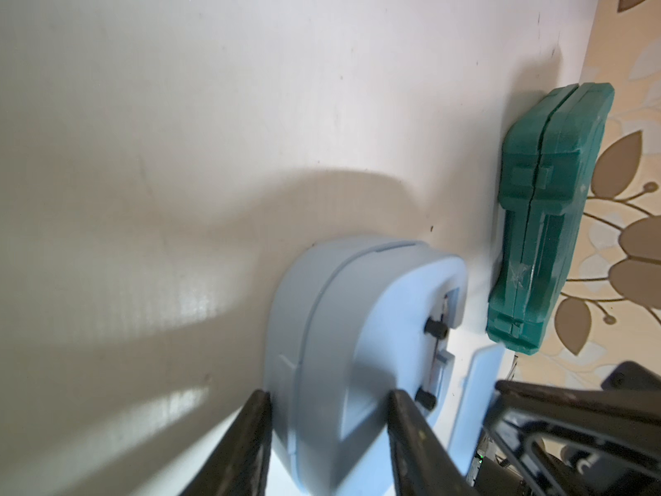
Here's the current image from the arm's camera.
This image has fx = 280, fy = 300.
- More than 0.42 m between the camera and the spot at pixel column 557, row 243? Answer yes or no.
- No
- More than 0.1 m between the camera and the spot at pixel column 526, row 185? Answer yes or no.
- Yes
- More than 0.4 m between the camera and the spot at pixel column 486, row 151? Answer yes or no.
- No
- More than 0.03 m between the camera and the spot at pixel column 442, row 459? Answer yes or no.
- Yes
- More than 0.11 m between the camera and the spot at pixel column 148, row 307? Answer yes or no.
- No
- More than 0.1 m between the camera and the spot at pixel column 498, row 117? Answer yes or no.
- Yes
